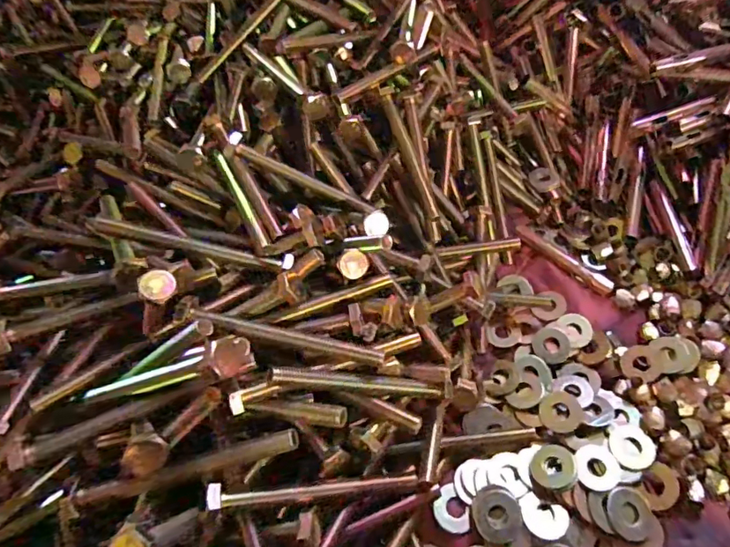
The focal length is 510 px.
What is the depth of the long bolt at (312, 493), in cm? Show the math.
Endpoints: (205, 497), (416, 487)
True span ≈ 9.9 cm
Span in the image = sqrt((416 - 205)^2 + (497 - 487)^2) = 211 px
Depth = focal length * true span / span in the image = 510 * 9.9 / 211 = 23.9 cm
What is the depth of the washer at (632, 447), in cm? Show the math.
Endpoints: (608, 447), (656, 447)
True span ≈ 2.7 cm
Span in the image = 656 - 608 = 48 px
Depth = focal length * true span / span in the image = 510 * 2.7 / 48 = 28.7 cm
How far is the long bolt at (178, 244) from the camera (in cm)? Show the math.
Endpoints: (87, 224), (292, 266)
True span ≈ 11.6 cm
Span in the image = sqrt((292 - 87)^2 + (266 - 224)^2) = 209 px
Depth = focal length * true span / span in the image = 510 * 11.6 / 209 = 28.3 cm
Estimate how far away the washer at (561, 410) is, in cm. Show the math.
Endpoints: (537, 412), (584, 412)
True span ≈ 2.8 cm
Span in the image = 584 - 537 = 47 px
Depth = focal length * true span / span in the image = 510 * 2.8 / 47 = 30.4 cm
